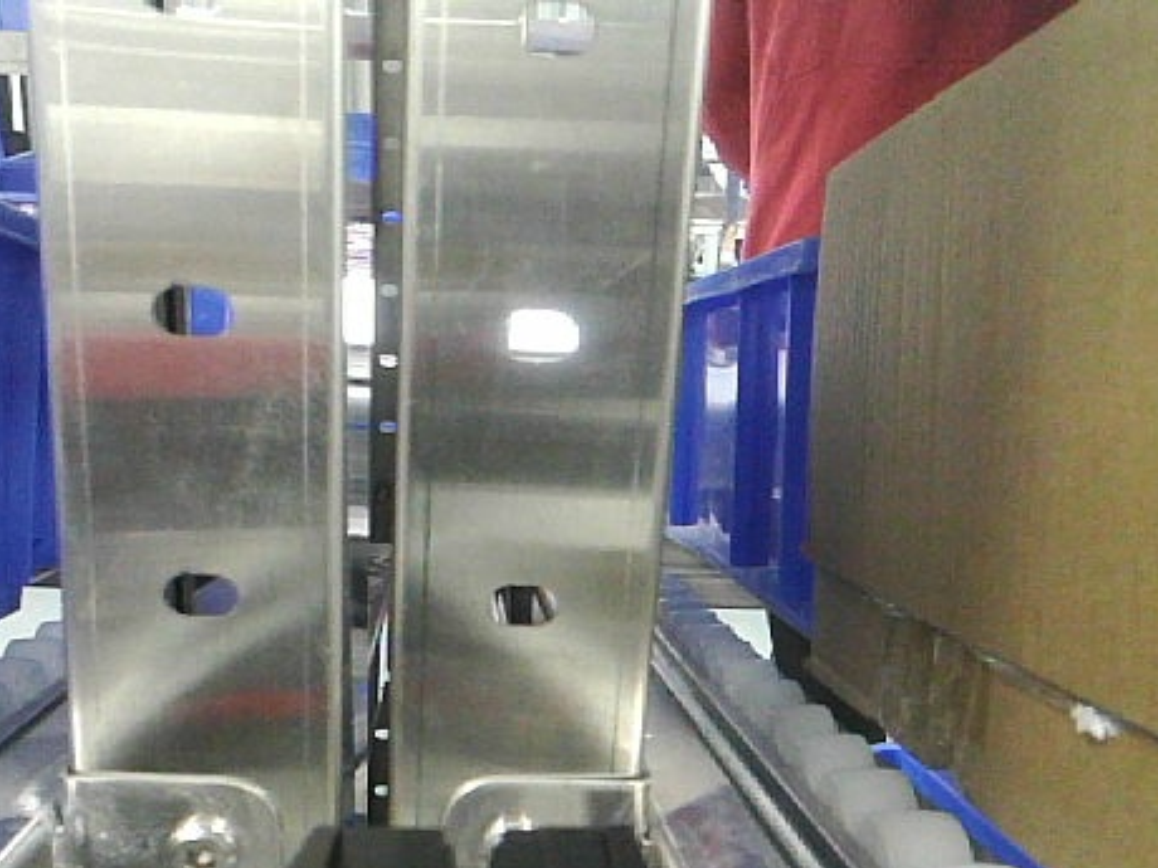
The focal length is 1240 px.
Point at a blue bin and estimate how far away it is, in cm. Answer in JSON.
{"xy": [733, 454], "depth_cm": 65.9}
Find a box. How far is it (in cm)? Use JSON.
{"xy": [1051, 366], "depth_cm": 29.7}
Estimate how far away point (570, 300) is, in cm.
20.8
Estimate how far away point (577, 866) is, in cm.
9.6
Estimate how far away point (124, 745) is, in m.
0.223
